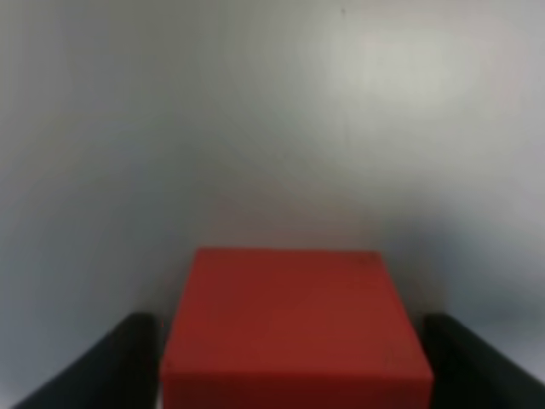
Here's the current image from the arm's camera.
I'm the arm. In my wrist camera, how far is the red block above or below where I'm pointing? Roughly is fine. Write numbers in words.
two centimetres up
